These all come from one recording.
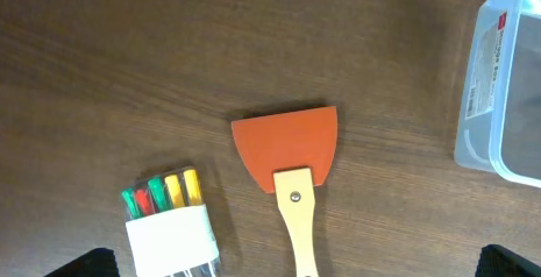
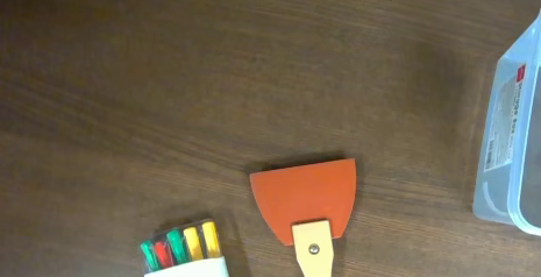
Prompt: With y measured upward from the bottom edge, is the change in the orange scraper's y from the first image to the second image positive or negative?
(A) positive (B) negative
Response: B

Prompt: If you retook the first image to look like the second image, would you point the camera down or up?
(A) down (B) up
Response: B

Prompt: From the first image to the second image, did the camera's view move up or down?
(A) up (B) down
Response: A

